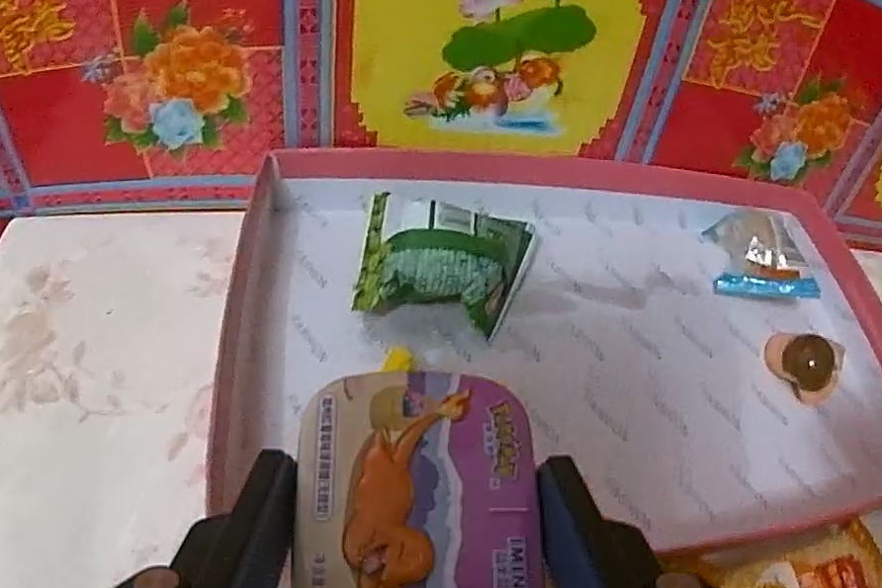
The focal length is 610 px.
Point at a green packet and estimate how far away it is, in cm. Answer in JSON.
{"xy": [427, 249], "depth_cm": 21.5}
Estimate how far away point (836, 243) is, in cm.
25.5
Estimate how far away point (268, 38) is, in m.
0.21
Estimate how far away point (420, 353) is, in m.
0.22
